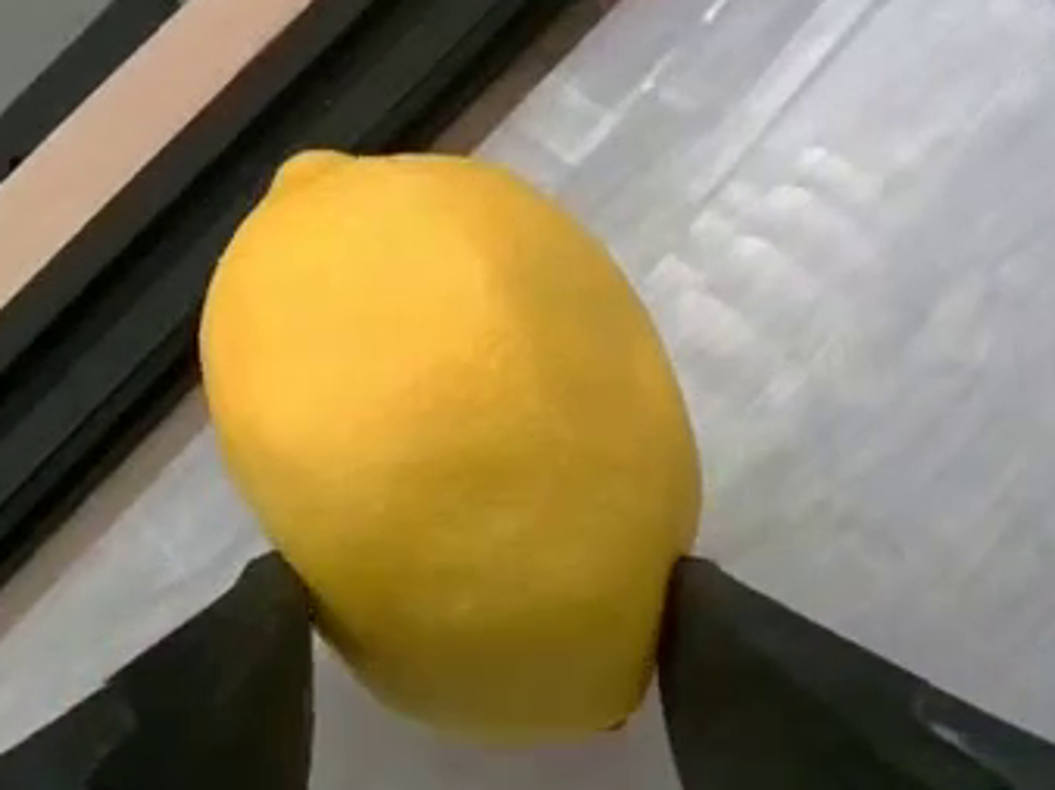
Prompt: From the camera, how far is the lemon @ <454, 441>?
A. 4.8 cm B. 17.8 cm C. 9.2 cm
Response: C

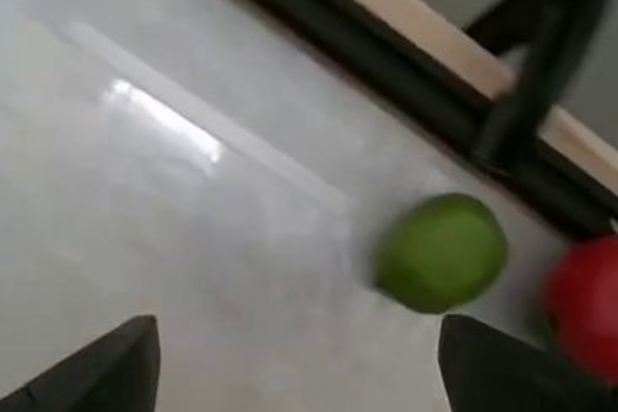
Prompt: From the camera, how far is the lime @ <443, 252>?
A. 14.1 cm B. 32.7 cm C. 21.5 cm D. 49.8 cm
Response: C

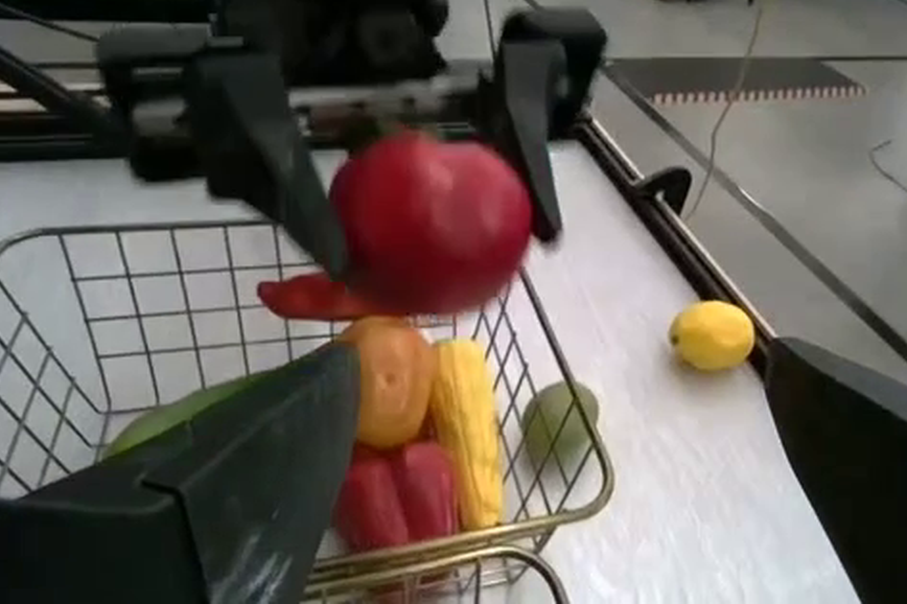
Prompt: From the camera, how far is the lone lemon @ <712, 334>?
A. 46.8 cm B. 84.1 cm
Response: A

